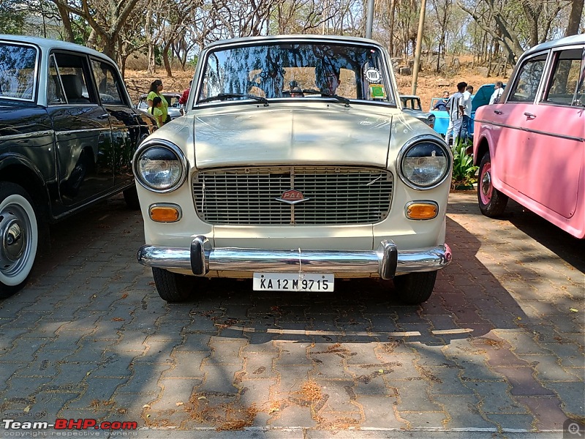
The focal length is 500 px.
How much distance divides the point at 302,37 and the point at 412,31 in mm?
32865

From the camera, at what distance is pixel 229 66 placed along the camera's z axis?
4012 mm

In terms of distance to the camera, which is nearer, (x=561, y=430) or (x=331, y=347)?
(x=561, y=430)

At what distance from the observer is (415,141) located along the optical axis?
2.86 meters

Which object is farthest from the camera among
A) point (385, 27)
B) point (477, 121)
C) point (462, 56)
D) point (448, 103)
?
point (462, 56)

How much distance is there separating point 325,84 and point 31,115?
2.28 metres

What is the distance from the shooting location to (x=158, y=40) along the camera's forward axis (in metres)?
24.2

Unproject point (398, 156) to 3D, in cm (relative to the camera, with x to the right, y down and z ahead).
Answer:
(61, -36, 285)

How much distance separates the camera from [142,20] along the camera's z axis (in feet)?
80.0

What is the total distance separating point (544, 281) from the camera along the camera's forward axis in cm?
410

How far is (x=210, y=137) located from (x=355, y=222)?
1.01 m

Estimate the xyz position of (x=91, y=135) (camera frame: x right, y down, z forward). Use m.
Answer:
(-1.88, -0.79, 4.65)

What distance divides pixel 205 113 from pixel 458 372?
7.99 feet

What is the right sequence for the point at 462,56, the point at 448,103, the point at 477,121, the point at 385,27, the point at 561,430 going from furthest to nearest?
the point at 462,56 → the point at 385,27 → the point at 448,103 → the point at 477,121 → the point at 561,430

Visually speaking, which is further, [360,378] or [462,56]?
[462,56]

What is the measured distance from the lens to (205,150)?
2875mm

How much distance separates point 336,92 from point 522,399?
258 cm

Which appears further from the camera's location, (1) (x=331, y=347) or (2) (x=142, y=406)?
(1) (x=331, y=347)

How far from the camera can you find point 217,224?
2.94 metres

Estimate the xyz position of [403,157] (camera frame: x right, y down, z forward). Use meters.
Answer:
(0.64, -0.36, 2.85)

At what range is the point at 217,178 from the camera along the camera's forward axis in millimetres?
2881

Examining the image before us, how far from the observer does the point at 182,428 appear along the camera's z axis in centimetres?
224

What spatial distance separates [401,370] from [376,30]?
35251 mm
